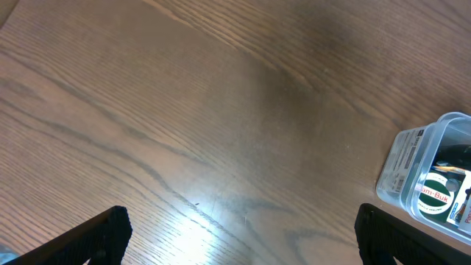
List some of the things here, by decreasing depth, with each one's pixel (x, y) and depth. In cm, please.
green Zam-Buk tin: [435, 202], 32.5 cm
clear plastic container: [409, 160], 30.0 cm

